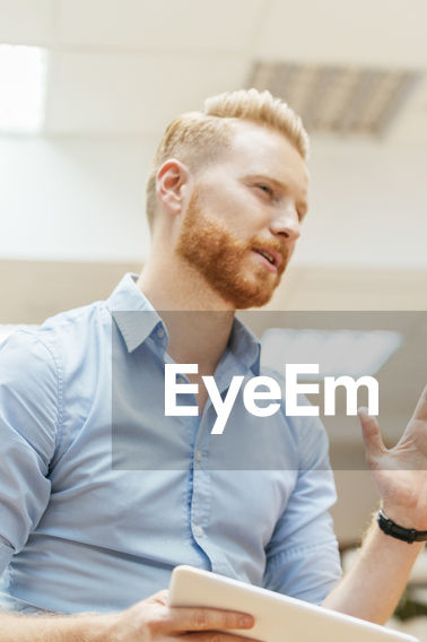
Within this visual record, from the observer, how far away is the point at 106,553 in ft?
4.59

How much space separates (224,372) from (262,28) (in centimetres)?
241

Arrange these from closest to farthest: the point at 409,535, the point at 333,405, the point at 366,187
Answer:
the point at 409,535 < the point at 366,187 < the point at 333,405

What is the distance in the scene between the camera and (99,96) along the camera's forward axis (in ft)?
13.8

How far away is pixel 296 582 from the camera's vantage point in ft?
5.23

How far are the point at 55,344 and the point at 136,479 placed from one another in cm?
20

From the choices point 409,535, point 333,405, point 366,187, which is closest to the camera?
point 409,535

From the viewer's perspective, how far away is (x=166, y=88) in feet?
13.6

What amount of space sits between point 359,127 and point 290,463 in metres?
3.15

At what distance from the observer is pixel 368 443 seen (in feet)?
4.91

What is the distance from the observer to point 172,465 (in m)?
1.47

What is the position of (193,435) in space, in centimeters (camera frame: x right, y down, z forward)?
(-3, 15, 152)

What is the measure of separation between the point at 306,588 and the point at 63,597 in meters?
0.37

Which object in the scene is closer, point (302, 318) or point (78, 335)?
point (78, 335)

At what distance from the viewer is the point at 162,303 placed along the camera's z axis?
5.40ft

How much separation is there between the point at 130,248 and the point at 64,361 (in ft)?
9.66

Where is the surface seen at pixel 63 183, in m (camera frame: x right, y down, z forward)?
(-0.55, -0.50, 4.43)

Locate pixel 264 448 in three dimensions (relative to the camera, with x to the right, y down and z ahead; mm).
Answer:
(69, 170, 1573)

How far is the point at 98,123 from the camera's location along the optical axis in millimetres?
4375

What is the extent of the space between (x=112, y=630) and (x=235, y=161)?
2.52 feet

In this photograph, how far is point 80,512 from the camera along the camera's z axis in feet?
4.59

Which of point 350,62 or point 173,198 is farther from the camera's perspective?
point 350,62
